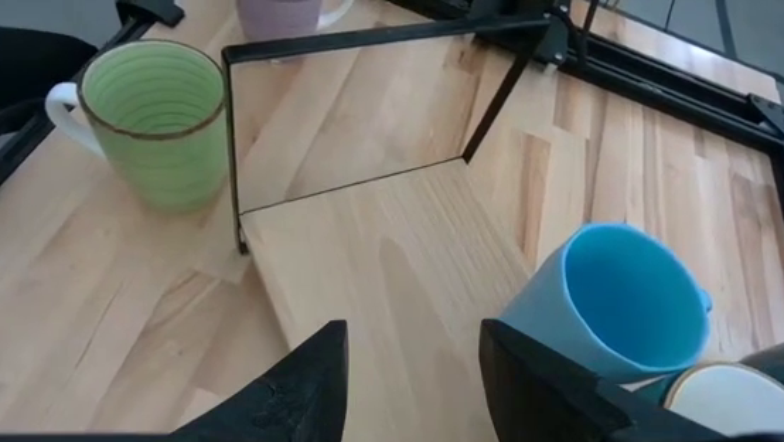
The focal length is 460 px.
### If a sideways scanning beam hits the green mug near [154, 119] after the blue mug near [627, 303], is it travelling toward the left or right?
Left.

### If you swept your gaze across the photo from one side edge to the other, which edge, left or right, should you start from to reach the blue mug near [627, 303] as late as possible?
Left.

